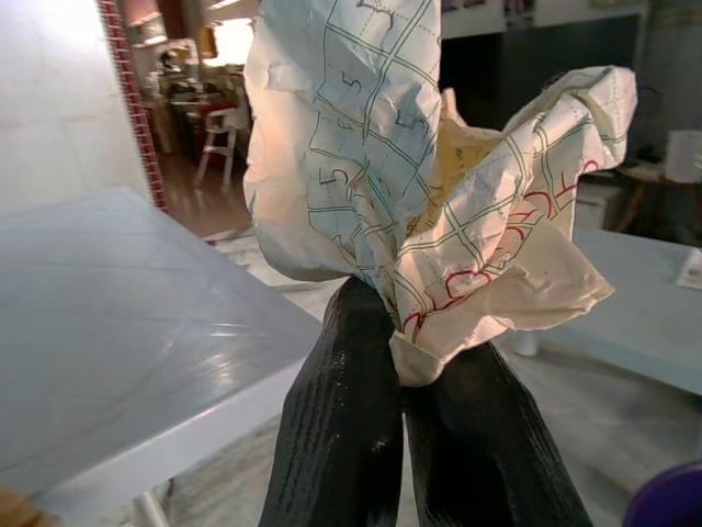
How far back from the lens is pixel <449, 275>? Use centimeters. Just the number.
6.7
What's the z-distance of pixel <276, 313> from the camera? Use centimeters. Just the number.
42.1
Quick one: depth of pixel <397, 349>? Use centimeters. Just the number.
6.2
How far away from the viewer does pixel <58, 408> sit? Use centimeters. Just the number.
33.1
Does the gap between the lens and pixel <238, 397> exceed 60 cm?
no
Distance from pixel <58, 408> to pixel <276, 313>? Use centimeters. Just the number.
18.3
